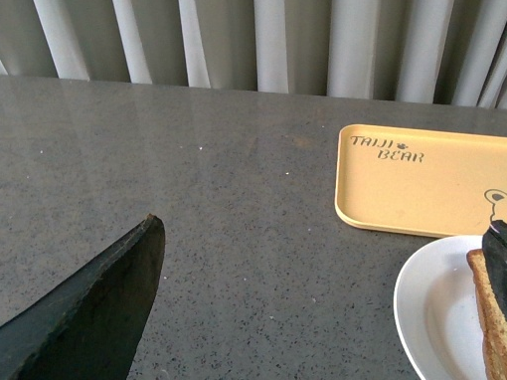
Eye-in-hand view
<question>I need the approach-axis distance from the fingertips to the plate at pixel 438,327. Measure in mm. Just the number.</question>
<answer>136</answer>
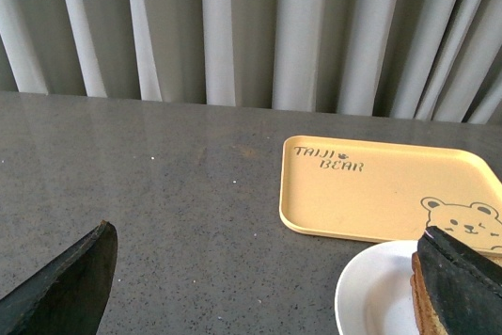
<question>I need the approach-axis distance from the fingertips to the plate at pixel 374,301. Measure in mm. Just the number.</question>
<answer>160</answer>
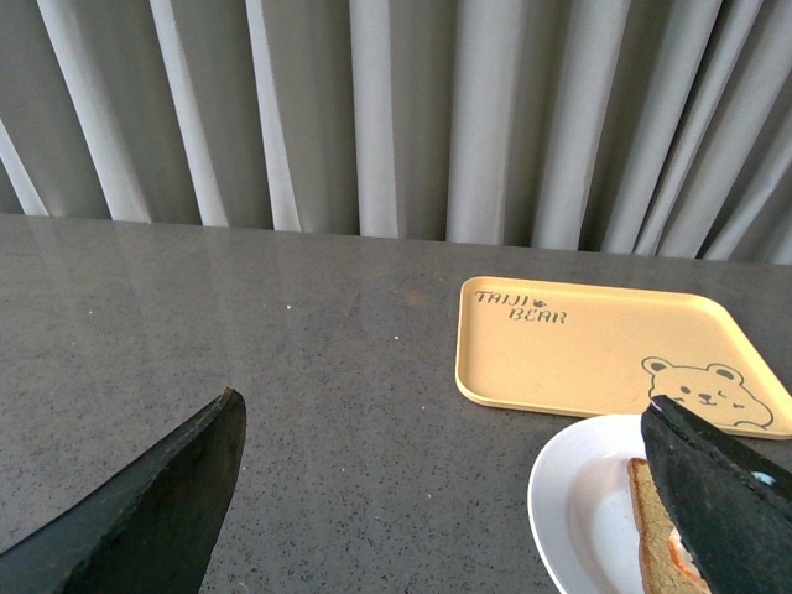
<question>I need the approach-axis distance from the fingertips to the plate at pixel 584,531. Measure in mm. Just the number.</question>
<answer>135</answer>
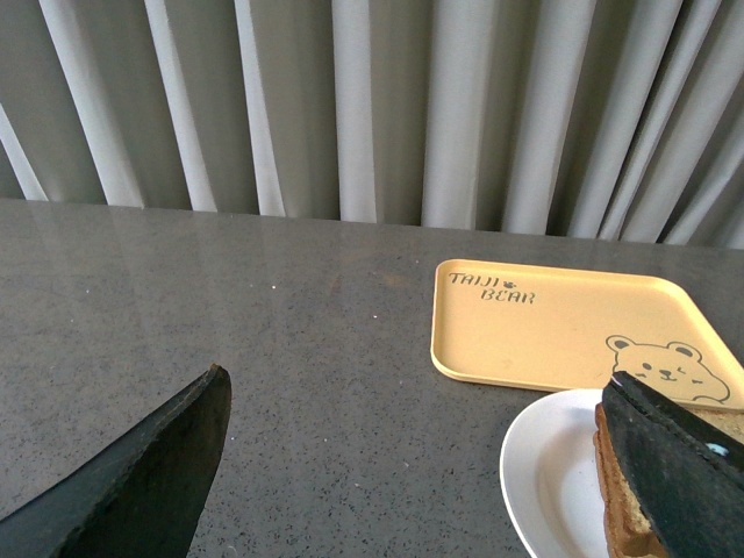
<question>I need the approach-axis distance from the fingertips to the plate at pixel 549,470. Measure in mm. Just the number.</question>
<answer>155</answer>
